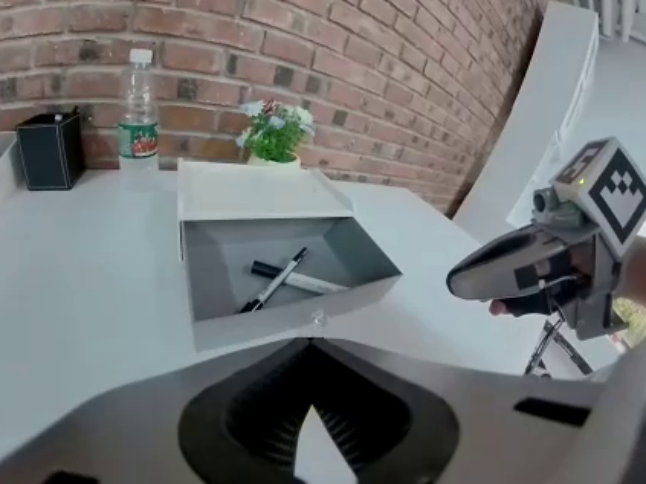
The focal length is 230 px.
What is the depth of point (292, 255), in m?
0.320
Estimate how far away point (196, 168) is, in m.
0.312
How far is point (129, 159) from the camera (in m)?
0.313
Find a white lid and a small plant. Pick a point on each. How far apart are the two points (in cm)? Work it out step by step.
White lid: pixel (138, 55), depth ≈ 24.9 cm
Small plant: pixel (277, 132), depth ≈ 40.3 cm
Difference in the image plane ≈ 20.7 cm
Depth difference = 40.3 − 24.9 = 15.4 cm
Straight-line distance = √(difference in the image plane² + depth difference²) = √(20.7² + 15.4²) = 25.8 cm
